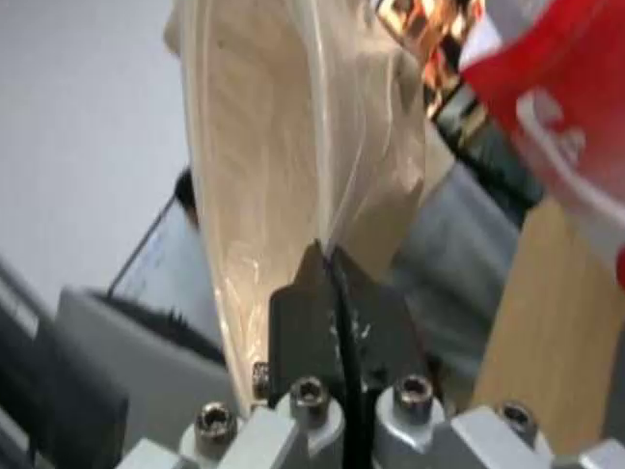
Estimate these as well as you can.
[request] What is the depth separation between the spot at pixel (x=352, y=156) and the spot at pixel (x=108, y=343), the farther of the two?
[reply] 49.2 inches.
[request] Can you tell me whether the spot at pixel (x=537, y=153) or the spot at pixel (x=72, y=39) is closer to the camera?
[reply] The spot at pixel (x=537, y=153).
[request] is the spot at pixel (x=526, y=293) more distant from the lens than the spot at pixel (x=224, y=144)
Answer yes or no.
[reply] Yes.
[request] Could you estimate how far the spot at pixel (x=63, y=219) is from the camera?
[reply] 109.4 inches.
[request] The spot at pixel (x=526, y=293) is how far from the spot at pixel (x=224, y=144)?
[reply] 26.5 inches.
